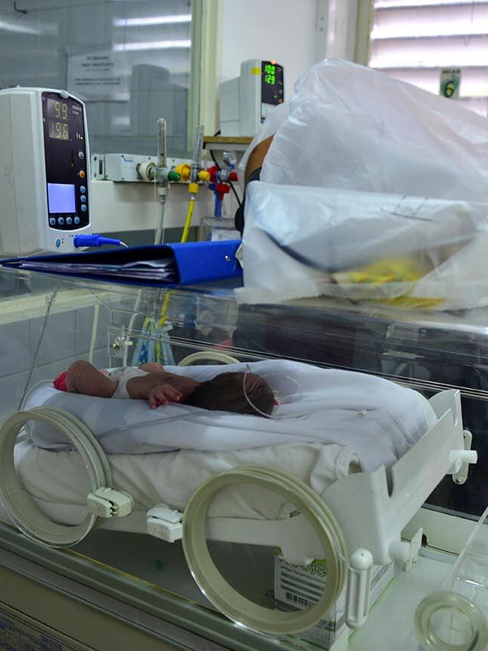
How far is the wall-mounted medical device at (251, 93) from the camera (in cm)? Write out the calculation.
Edge pixels: (251, 59), (251, 137)
Actual span ≈ 30.6 cm
Apparent span = 137 - 59 = 78 px
Focal length ≈ 640 px
Distance from the camera = focal length · actual span / apparent span = 640 · 30.6 / 78 = 251.1 cm
